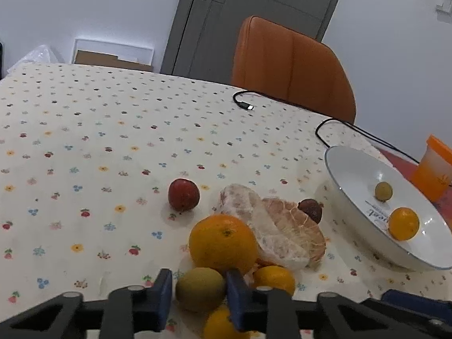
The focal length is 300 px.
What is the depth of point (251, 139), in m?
0.355
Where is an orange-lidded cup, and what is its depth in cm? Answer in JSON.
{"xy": [437, 167], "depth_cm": 41.4}
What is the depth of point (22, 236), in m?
0.161
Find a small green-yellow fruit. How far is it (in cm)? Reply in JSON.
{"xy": [200, 288], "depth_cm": 13.8}
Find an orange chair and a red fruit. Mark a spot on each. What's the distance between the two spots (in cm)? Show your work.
Orange chair: at (287, 65), depth: about 66.8 cm
Red fruit: at (183, 195), depth: about 21.2 cm
Gap across the image: about 42.3 cm
Depth gap = 66.8 - 21.2 = 45.6 cm
Distance = sqrt(gap across the image^2 + depth gap^2) = sqrt(42.3^2 + 45.6^2) = 62.2 cm
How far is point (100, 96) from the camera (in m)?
0.344
